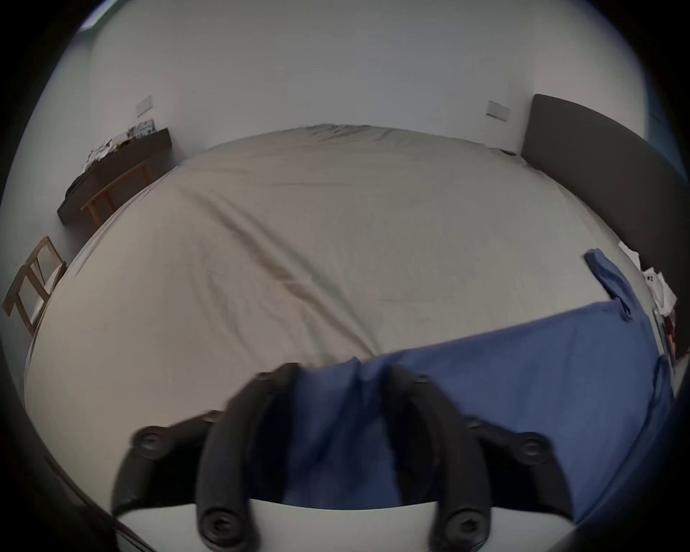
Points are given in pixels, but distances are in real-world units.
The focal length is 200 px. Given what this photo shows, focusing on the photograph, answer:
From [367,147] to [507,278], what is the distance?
0.487 metres

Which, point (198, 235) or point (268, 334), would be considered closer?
point (268, 334)

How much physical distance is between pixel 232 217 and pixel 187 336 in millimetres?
167

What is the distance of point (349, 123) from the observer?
881 millimetres

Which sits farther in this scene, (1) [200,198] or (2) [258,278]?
(1) [200,198]

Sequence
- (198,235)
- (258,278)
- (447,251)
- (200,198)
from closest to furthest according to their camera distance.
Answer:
(258,278), (447,251), (198,235), (200,198)

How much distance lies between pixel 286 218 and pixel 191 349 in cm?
16.4

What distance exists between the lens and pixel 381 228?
0.203 meters

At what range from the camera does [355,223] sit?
8.21 inches

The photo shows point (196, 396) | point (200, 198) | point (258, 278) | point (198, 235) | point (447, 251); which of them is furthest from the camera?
point (200, 198)

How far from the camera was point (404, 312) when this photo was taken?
0.134 m

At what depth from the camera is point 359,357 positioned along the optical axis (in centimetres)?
11.3

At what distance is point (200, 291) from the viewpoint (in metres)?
0.148

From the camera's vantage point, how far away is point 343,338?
0.122 meters

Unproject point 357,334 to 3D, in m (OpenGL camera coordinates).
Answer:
(0.007, -0.036, -0.123)

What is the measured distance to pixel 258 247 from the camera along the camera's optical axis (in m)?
0.183

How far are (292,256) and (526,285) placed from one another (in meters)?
0.224

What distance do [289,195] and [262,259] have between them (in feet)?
0.443

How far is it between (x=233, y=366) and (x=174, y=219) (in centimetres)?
29.6

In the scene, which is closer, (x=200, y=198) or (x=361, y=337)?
(x=361, y=337)

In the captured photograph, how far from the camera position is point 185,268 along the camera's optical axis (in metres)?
0.168

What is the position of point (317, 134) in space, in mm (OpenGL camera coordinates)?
(-110, 571, -686)

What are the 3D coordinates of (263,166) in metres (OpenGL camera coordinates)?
(-0.180, 0.245, -0.386)
